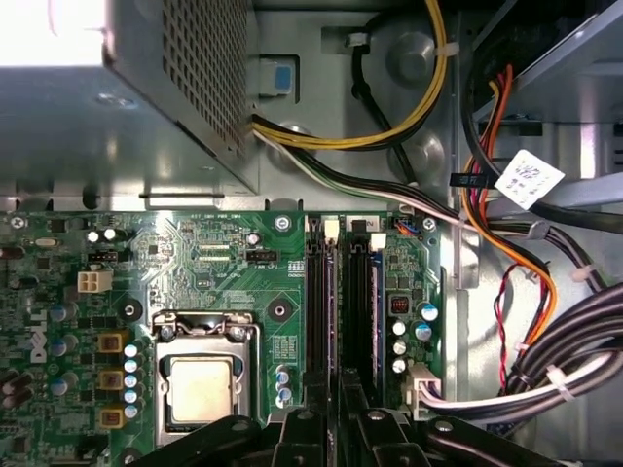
<question>What's the depth to the processor socket near x=200, y=384? Measure in millimeters.</question>
<answer>185</answer>
<question>What's the depth to pixel x=410, y=339? Measure in millimeters.</question>
<answer>185</answer>
<question>What's the depth to pixel x=548, y=301? Measure in millimeters.</question>
<answer>187</answer>
<question>What's the depth to pixel x=474, y=222? Measure in millimeters.</question>
<answer>171</answer>
<question>What's the depth to pixel x=146, y=247? Measure in millimeters.</question>
<answer>192</answer>
